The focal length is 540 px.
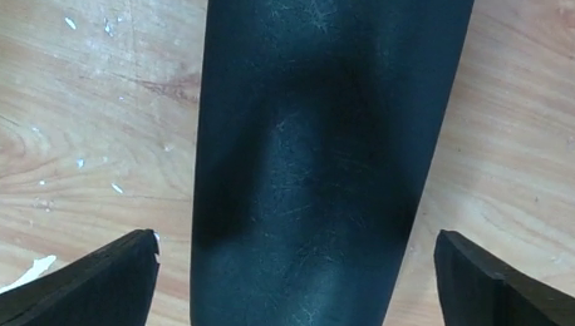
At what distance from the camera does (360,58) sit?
0.118 meters

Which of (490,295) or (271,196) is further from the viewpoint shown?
(271,196)

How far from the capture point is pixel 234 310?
6.01 inches

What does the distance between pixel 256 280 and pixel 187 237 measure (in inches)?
2.00

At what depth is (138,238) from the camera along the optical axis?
5.51 inches

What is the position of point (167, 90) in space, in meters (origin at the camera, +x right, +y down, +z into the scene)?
(-0.036, -0.022, 0.165)

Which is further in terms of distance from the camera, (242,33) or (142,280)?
(142,280)

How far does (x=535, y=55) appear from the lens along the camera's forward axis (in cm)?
15.3

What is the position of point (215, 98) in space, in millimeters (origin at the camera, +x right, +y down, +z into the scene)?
(-17, -16, 132)

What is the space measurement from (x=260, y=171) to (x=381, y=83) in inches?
1.41

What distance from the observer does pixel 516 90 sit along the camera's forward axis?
0.158 m

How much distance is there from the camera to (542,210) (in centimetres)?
17.6

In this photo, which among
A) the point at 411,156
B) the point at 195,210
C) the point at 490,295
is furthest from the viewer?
the point at 195,210

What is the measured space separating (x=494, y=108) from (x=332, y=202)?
65mm

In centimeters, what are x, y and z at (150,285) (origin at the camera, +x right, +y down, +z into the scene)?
(-3.7, 3.3, 14.8)

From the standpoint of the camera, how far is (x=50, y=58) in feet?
0.533

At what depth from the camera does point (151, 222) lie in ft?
0.615

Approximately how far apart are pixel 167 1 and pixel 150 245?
68 mm

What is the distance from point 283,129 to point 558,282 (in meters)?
0.128

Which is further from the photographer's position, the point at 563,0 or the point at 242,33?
the point at 563,0

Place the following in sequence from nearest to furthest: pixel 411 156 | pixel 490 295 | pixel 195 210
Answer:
pixel 490 295 < pixel 411 156 < pixel 195 210

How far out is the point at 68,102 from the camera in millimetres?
169

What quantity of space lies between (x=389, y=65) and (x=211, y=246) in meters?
0.069
